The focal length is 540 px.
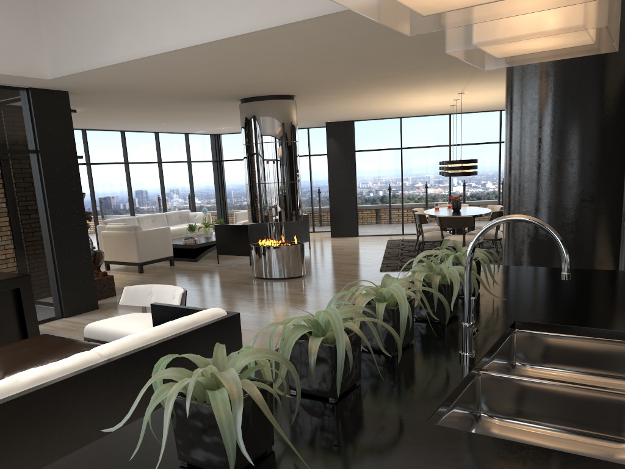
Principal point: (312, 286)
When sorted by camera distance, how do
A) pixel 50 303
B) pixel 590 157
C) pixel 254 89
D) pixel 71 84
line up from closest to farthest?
pixel 590 157 < pixel 71 84 < pixel 50 303 < pixel 254 89

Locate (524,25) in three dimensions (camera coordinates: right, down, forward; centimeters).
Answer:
(75, -91, 189)

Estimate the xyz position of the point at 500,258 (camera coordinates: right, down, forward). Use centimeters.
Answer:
(319, -48, 914)

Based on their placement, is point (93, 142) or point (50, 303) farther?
point (93, 142)

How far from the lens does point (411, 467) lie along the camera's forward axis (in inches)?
40.4

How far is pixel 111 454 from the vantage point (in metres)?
1.14

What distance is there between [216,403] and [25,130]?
21.3ft

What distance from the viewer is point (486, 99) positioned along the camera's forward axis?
9.81 metres

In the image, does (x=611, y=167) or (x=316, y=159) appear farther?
(x=316, y=159)

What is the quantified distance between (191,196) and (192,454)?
531 inches

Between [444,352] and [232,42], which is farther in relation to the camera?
[232,42]

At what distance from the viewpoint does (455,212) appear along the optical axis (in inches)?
377

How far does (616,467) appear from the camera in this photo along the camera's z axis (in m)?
0.99

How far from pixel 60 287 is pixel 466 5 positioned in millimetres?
6261

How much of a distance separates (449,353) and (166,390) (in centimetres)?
92

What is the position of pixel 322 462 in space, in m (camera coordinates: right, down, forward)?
(0.02, 0.35, 1.06)

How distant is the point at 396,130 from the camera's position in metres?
12.6

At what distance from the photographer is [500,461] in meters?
1.03

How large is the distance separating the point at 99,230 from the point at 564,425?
11367mm

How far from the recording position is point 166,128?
12.1 m

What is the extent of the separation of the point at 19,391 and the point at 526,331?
2.13m

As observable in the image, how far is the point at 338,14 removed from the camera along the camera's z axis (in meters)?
3.95

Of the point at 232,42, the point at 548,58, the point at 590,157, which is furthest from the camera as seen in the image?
the point at 232,42
